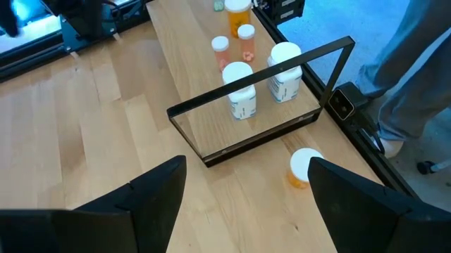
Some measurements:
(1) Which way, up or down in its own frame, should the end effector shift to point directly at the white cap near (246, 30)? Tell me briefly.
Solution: The gripper should go up.
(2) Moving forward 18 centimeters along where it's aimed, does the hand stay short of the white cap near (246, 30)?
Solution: yes
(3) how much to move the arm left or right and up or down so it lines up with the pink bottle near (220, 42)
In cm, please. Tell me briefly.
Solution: 2.2 centimeters left and 6.1 centimeters up.
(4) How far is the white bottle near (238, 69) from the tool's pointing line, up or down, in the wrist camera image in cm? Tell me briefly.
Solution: I'd say 2.6 centimeters up.
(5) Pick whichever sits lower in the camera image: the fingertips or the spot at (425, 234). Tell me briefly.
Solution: In the camera image, the spot at (425, 234) appears lower than the fingertips.
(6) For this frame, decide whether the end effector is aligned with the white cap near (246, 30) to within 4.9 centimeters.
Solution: no
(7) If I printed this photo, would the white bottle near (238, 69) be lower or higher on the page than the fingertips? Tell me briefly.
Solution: In the photo, the white bottle near (238, 69) appears higher than the fingertips.
